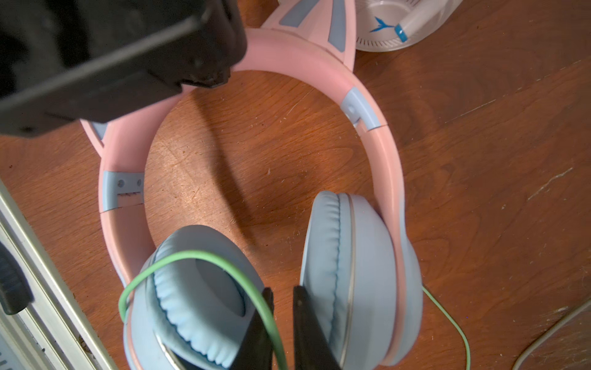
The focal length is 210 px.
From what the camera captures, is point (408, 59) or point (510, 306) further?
point (510, 306)

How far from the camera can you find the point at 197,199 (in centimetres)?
21.8

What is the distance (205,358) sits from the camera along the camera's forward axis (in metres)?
0.09

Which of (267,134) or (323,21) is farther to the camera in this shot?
(267,134)

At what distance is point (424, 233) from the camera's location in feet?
0.74

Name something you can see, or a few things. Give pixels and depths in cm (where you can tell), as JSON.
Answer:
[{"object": "green cable", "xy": [205, 256]}, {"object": "white headphones", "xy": [375, 265], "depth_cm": 9.5}]

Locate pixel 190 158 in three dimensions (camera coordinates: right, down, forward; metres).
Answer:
(-0.094, -0.021, 0.212)

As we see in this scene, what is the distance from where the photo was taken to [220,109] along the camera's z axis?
205 mm

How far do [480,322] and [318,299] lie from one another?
0.28 meters

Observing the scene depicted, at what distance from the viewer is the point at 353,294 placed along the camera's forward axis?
0.09m

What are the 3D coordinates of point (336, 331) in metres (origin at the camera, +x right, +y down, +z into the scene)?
(0.023, 0.060, 0.088)

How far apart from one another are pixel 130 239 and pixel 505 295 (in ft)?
1.23

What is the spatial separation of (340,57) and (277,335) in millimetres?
118

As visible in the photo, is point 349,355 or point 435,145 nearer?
point 349,355

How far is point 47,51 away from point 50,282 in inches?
12.12

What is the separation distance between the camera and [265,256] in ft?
0.75

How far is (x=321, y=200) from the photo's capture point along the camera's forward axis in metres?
0.11

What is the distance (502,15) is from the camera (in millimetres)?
193
